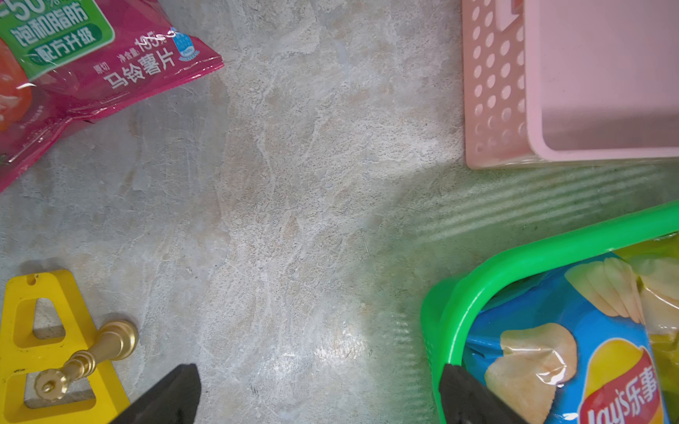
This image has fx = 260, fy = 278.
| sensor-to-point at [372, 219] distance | 23.9 cm |
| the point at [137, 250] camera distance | 20.6 cm |
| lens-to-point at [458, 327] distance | 14.8 cm |
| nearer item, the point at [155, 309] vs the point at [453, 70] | the point at [155, 309] |
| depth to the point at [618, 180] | 27.7 cm |
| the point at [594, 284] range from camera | 18.8 cm |
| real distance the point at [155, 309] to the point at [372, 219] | 19.9 cm |
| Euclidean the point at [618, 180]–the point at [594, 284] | 15.3 cm |
